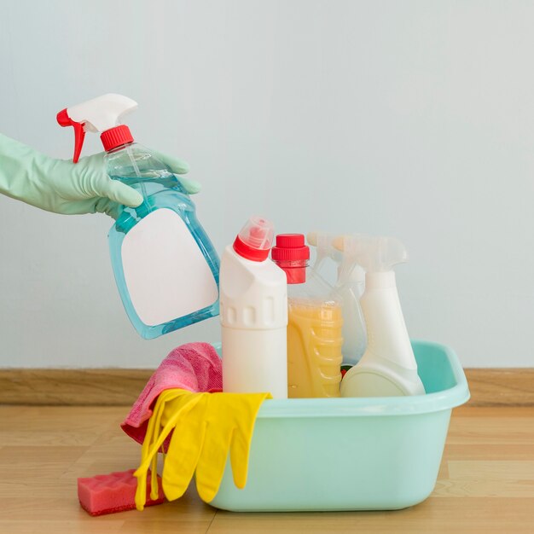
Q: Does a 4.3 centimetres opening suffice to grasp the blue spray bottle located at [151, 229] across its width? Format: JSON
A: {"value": false}
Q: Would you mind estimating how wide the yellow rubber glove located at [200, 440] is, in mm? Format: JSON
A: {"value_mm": 132}
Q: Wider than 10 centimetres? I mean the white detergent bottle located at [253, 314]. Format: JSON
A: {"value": false}
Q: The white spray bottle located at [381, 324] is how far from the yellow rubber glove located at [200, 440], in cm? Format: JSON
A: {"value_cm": 24.9}
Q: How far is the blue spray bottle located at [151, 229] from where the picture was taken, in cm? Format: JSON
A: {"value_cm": 144.3}
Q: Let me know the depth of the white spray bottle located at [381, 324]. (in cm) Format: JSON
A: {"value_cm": 142.4}
